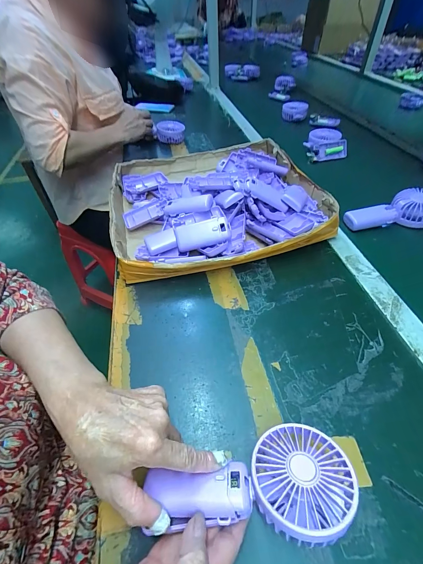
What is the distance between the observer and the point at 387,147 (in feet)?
2.51

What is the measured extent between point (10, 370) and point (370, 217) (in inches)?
24.58

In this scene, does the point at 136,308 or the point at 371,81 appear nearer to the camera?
the point at 136,308

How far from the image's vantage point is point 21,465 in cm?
21.1

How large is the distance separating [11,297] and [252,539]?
0.34 meters

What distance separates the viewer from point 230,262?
1.441 ft

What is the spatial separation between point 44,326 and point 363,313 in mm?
420

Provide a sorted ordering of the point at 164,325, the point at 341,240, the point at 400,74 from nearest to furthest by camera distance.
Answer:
the point at 164,325 < the point at 341,240 < the point at 400,74

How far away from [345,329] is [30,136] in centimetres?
78.5

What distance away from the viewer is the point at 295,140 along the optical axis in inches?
43.84

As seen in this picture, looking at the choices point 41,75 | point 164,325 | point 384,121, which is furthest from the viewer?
point 384,121

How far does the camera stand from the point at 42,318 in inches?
11.44

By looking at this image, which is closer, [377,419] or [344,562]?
[344,562]

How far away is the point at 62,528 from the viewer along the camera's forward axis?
0.25 m

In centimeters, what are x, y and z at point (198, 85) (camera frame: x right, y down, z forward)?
(-7.8, -119.2, 163.4)

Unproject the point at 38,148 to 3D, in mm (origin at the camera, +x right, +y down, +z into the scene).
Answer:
(-415, -322, 649)

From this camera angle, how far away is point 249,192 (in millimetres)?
499

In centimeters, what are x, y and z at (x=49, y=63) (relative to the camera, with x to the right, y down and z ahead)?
(-36.5, -49.2, 60.7)

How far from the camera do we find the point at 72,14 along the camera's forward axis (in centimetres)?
72.3

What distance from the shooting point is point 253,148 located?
707 mm

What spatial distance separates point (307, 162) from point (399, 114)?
77.5cm

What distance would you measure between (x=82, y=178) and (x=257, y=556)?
37.38 inches
